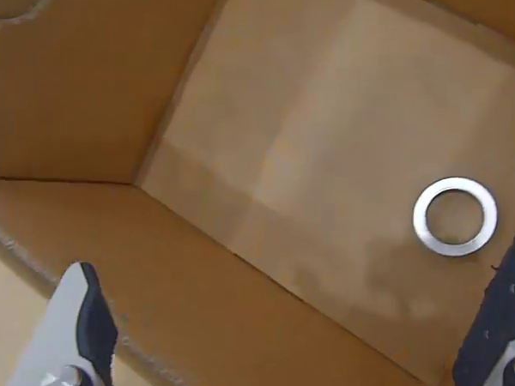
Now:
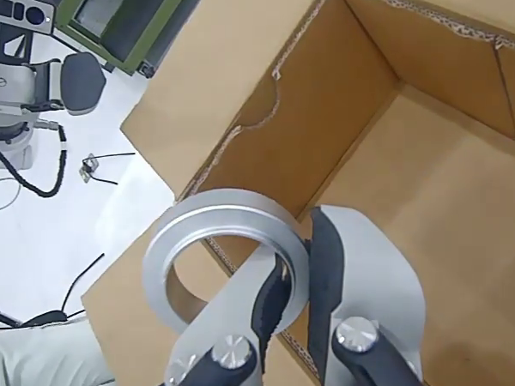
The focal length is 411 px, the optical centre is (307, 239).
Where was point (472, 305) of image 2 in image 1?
[403, 236]
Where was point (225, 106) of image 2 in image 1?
out of view
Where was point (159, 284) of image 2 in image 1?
moved
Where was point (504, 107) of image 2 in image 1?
out of view
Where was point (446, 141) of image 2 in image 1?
[335, 15]
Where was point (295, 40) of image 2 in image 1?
out of view
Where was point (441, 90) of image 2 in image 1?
out of view
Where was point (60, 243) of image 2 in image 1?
out of view
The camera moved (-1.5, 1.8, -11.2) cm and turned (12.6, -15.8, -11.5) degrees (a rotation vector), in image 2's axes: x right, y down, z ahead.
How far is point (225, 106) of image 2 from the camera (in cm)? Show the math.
Match in image 1: out of view, so can't triangulate
Estimated depth ≈ 35.4 cm
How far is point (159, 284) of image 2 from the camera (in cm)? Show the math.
Match in image 1: it moved, so can't triangulate
Estimated depth ≈ 12.3 cm
